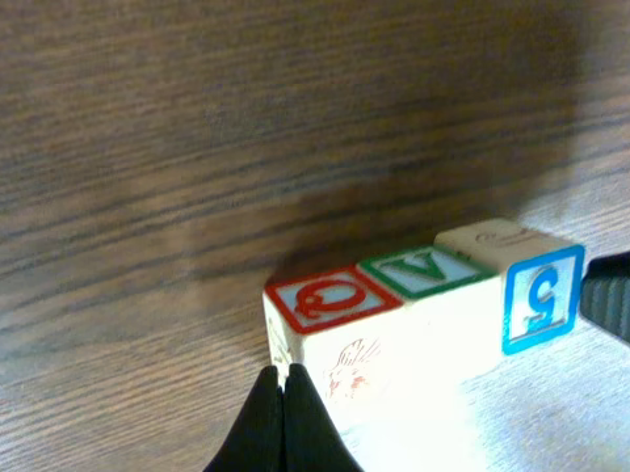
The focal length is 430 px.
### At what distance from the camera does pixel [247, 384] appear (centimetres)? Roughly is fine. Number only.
13

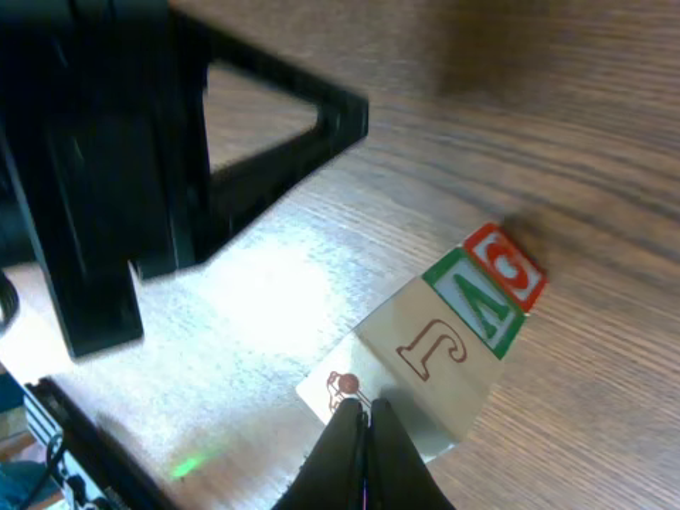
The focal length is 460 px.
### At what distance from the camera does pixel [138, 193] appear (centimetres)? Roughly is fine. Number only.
9

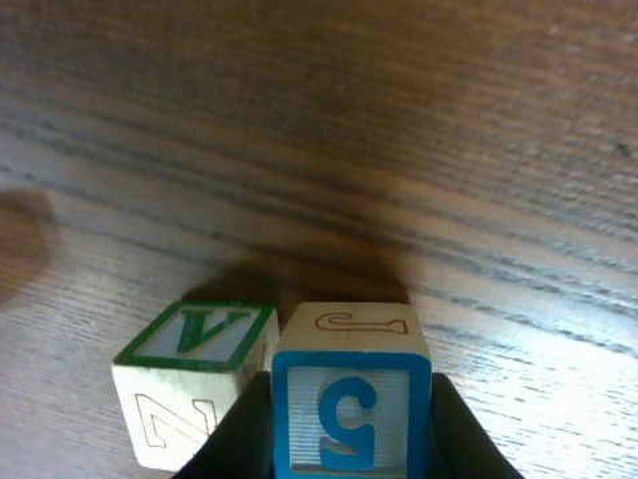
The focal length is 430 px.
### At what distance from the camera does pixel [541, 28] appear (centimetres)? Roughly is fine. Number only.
8

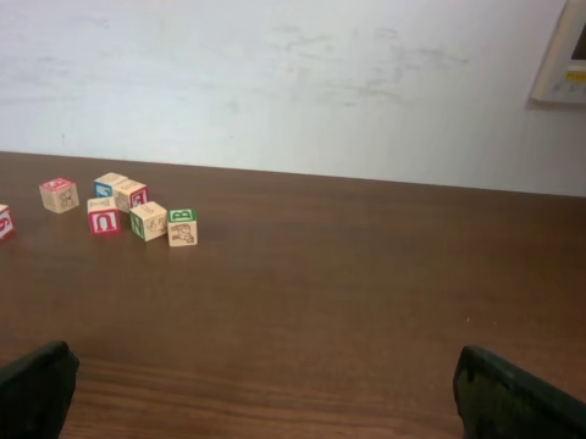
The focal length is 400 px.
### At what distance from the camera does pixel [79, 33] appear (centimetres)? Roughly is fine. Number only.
52

